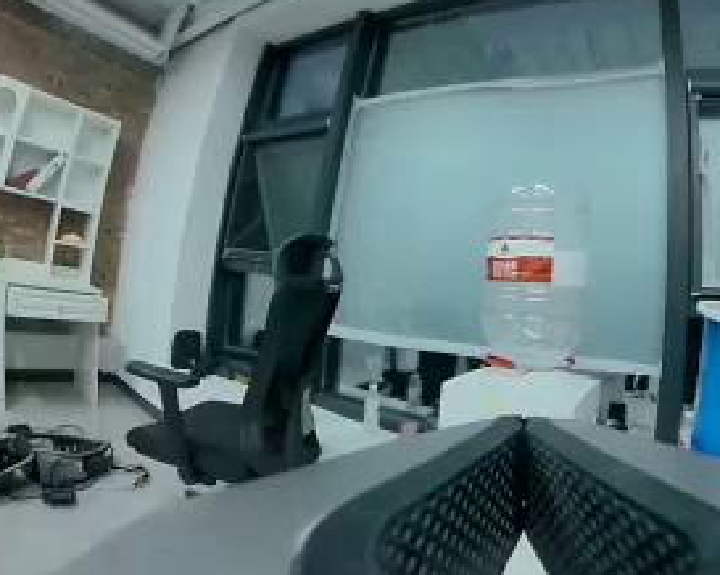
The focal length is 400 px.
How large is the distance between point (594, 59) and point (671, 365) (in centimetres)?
127.6

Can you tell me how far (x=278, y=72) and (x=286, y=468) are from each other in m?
2.451

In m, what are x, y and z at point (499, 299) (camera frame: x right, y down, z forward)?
(0.291, 0.030, 0.818)

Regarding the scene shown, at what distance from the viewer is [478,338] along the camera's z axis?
5.156 ft

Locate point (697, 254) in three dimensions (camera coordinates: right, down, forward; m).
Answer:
(1.075, -0.082, 0.979)

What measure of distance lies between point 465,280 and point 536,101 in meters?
0.826

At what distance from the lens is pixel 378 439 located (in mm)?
1659

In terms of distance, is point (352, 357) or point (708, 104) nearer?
point (708, 104)

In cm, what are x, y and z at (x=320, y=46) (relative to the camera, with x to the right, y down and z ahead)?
(-34.4, -153.2, 241.9)

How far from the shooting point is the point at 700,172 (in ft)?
3.189

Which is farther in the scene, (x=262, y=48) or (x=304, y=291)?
(x=262, y=48)

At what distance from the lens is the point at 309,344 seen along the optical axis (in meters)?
1.457

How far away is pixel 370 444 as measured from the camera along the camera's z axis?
1616mm

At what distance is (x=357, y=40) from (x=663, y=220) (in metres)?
1.829

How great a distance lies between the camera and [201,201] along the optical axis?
8.234ft

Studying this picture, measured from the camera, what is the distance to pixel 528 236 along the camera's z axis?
0.765 meters

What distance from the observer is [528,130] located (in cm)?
145.0

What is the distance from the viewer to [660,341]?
1106 mm

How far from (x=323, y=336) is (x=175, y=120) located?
2.126 metres

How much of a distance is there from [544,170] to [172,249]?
7.110 feet

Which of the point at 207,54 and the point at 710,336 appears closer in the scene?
the point at 710,336

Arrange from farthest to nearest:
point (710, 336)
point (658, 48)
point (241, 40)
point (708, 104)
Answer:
point (241, 40)
point (658, 48)
point (708, 104)
point (710, 336)

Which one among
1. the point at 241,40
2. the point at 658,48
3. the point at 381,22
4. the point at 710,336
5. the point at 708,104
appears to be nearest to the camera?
the point at 710,336
